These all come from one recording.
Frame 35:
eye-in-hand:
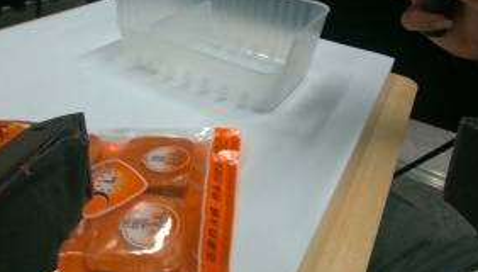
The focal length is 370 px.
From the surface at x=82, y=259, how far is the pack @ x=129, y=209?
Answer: The 3D distance between the surface at x=82, y=259 and the pack @ x=129, y=209 comes to 1.6 in.
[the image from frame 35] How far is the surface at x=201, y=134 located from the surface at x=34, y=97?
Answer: Measured point to point, the surface at x=201, y=134 and the surface at x=34, y=97 are 7.6 in apart.
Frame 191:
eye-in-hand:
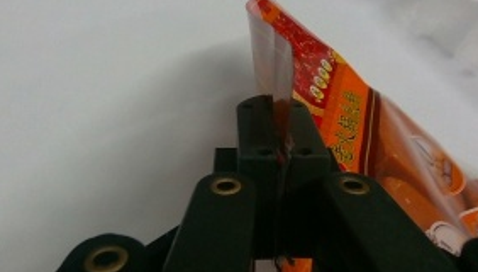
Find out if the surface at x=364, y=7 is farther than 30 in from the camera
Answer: no
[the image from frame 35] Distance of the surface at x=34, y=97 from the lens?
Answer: The depth of the surface at x=34, y=97 is 15.2 in.
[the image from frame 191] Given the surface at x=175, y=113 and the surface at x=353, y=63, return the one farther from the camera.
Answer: Of the two, the surface at x=175, y=113 and the surface at x=353, y=63, the farther is the surface at x=353, y=63.
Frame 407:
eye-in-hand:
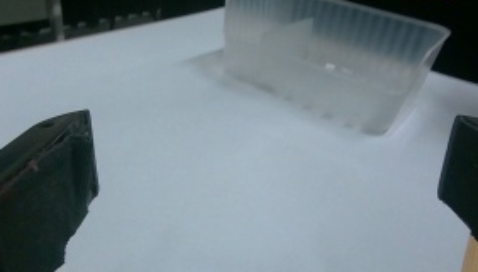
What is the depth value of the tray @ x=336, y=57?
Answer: The range from the camera to the tray @ x=336, y=57 is 19.7 in.
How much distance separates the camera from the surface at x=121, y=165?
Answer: Seen from the camera, the surface at x=121, y=165 lies at a depth of 11.4 in.
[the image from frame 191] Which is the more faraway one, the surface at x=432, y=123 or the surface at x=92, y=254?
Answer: Of the surface at x=432, y=123 and the surface at x=92, y=254, the one farther from the camera is the surface at x=432, y=123.
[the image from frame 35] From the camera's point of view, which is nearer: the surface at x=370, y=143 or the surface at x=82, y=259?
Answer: From the camera's viewpoint, the closer of the surface at x=370, y=143 and the surface at x=82, y=259 is the surface at x=82, y=259.
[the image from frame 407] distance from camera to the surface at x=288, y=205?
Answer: By my estimate, the surface at x=288, y=205 is 10.9 in from the camera.
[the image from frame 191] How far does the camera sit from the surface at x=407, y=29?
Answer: By my estimate, the surface at x=407, y=29 is 13.6 in from the camera.
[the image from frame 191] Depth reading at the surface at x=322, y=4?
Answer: By my estimate, the surface at x=322, y=4 is 13.5 in from the camera.
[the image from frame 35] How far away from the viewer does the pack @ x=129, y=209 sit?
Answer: Measured from the camera, the pack @ x=129, y=209 is 9.6 in away.
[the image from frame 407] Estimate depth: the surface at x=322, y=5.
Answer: By my estimate, the surface at x=322, y=5 is 19.1 in from the camera.
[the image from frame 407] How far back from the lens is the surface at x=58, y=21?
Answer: The depth of the surface at x=58, y=21 is 66.9 in.
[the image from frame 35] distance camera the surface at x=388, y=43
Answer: Measured from the camera, the surface at x=388, y=43 is 40.2 in away.
